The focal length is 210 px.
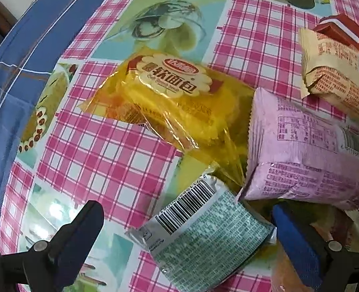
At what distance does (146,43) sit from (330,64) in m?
0.16

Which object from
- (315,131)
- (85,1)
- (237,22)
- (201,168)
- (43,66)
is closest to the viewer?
(315,131)

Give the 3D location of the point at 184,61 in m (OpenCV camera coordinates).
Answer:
(0.003, -0.050, 0.114)

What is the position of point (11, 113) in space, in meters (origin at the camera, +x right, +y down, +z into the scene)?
(-0.210, -0.040, 0.191)

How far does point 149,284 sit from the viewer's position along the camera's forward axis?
4.64 inches

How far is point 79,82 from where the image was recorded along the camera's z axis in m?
0.18

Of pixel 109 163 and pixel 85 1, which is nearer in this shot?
pixel 109 163

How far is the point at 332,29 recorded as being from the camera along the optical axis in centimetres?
12.0

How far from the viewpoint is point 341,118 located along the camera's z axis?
0.12m

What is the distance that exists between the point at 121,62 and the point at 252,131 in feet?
0.45

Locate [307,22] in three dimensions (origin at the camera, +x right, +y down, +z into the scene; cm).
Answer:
(13.0, -12.7, 15.2)

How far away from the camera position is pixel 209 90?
103mm

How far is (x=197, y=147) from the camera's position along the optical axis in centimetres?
10.8

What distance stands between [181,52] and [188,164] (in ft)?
0.32

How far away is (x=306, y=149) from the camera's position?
0.08 m

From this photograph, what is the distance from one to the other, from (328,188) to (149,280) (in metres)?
0.12

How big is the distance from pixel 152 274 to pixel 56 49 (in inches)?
10.42

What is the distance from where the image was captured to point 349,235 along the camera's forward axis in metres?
0.10

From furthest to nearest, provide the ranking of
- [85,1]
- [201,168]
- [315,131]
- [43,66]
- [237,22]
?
[85,1]
[43,66]
[237,22]
[201,168]
[315,131]

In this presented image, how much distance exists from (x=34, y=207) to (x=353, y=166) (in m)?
0.24

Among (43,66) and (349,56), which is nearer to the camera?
(349,56)

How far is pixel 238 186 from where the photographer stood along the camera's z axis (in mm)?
102
